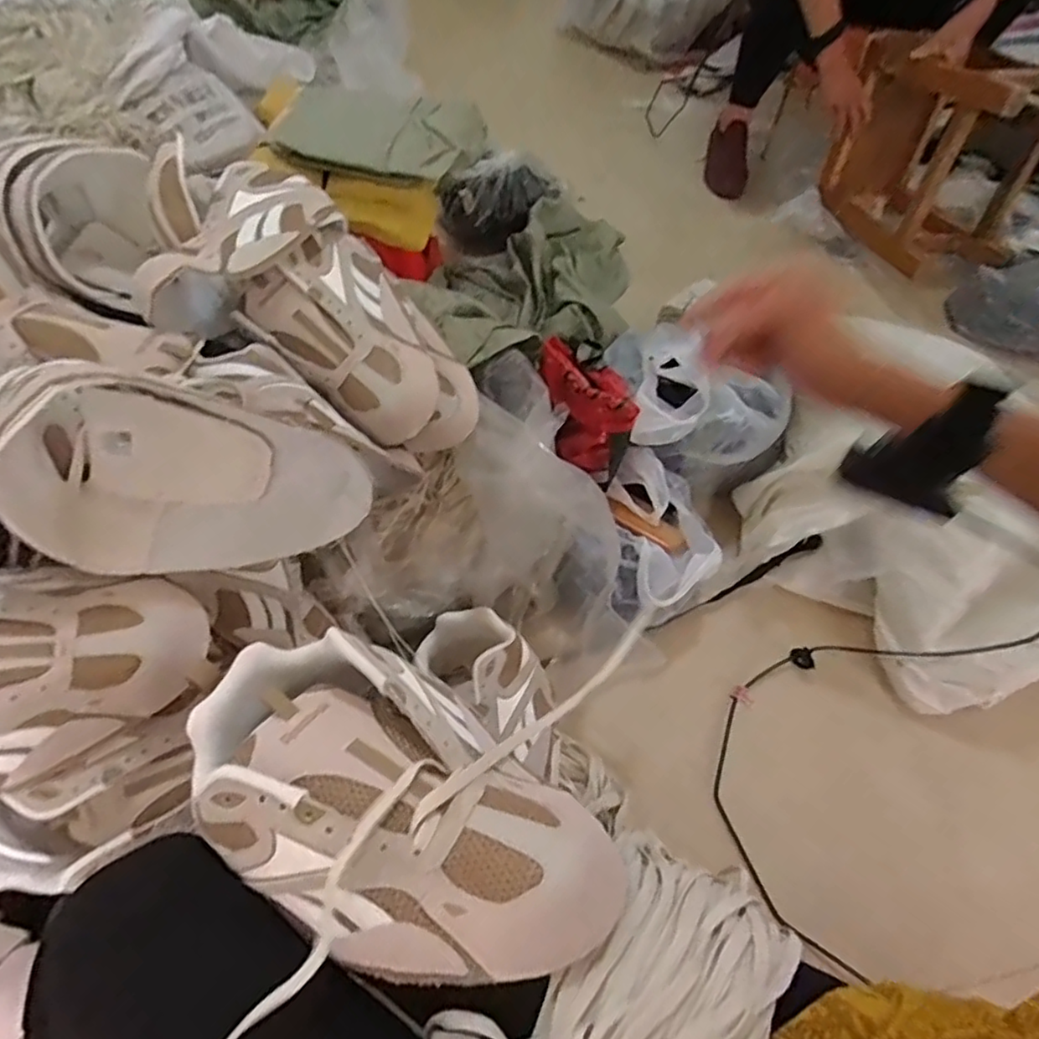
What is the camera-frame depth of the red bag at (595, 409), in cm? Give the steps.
Opposite edges: (539, 356), (638, 414)
True size across the line of sight ≈ 15.0 cm
Size in the image = √((638 - 539)² + (414 - 356)²) = 115 px
Focal length ≈ 630 px
Depth = focal length · true size / size in the image = 630 · 15.0 / 115 = 82.2 cm
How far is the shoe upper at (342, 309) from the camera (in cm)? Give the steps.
Opposite edges: (224, 171), (447, 450)
True size across the line of sight ≈ 36.3 cm
Size in the image = √((447 - 224)² + (450 - 171)²) = 357 px
Depth = focal length · true size / size in the image = 630 · 36.3 / 357 = 64.1 cm
